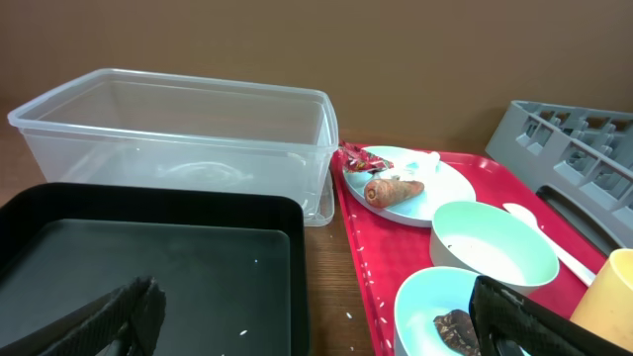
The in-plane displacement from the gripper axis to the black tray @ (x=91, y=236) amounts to 22.3 centimetres left and 11.7 centimetres down.
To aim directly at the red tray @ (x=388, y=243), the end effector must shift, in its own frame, down.
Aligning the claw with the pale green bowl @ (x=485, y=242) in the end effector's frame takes 19.1 centimetres right and 15.2 centimetres down.
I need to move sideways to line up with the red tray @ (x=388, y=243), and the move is 8.0 centimetres right.
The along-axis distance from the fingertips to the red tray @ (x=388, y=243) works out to 22.1 centimetres.
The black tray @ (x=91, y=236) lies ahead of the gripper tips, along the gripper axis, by 18.6 centimetres.
